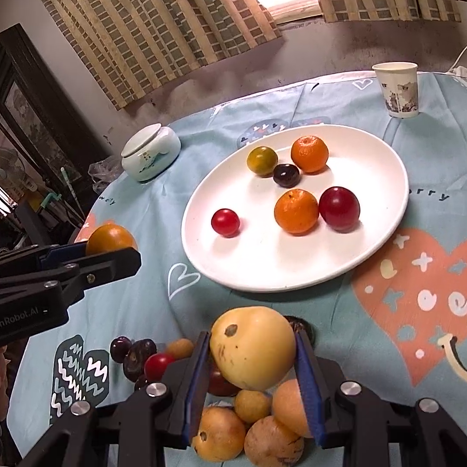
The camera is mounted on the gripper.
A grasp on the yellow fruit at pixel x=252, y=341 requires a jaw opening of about 3 cm.
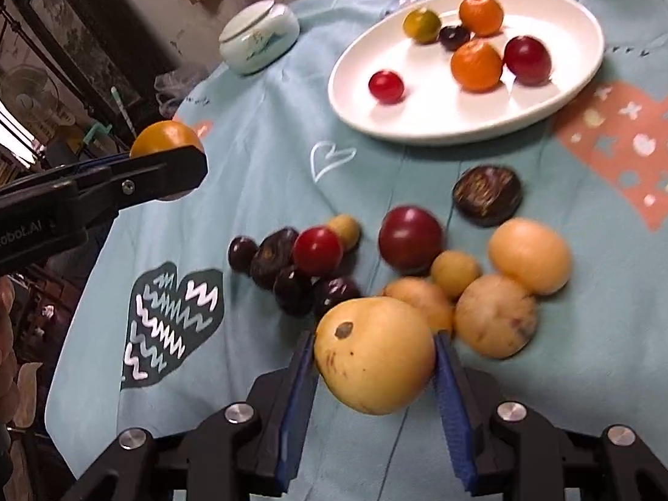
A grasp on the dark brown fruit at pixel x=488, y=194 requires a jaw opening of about 4 cm.
